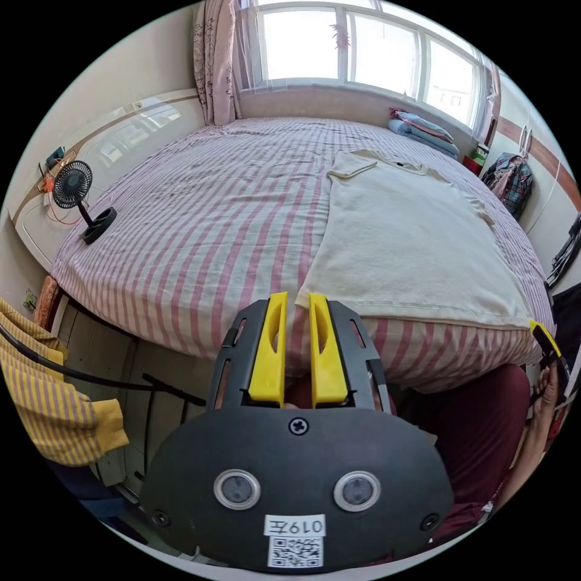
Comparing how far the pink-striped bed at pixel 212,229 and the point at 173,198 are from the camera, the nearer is the pink-striped bed at pixel 212,229.
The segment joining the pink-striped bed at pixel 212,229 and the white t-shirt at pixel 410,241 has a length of forty-seven centimetres.
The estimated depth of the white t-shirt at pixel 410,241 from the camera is thirty-three centimetres.
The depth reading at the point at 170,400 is eighty-one centimetres.
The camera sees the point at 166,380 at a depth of ninety-three centimetres.
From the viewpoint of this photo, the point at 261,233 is thirty-six centimetres away.
